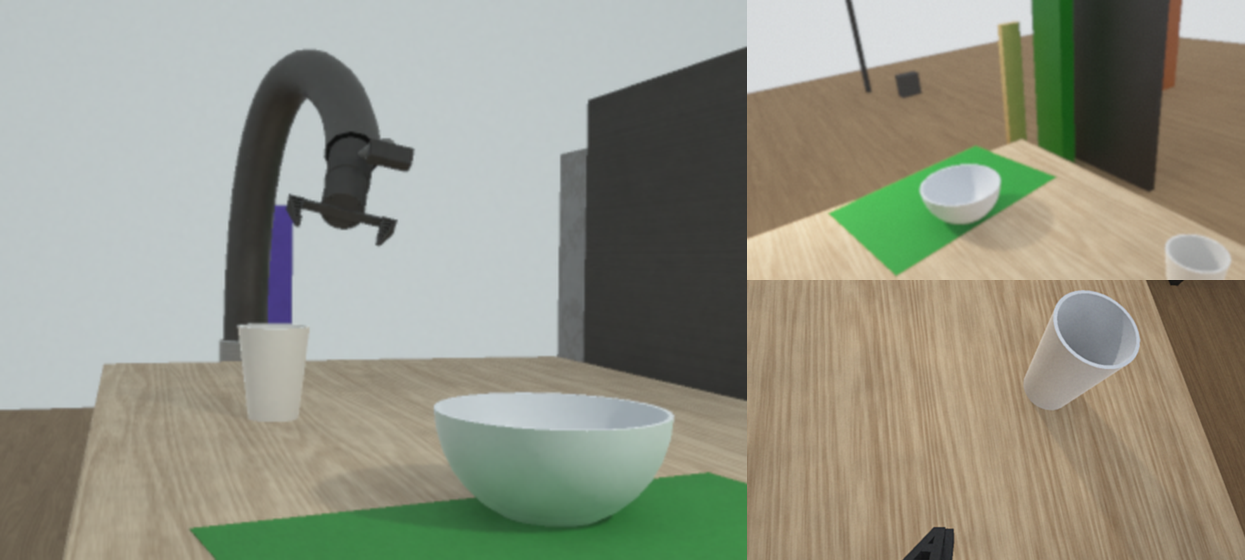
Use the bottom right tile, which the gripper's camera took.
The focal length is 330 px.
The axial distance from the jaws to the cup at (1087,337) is 245 millimetres.
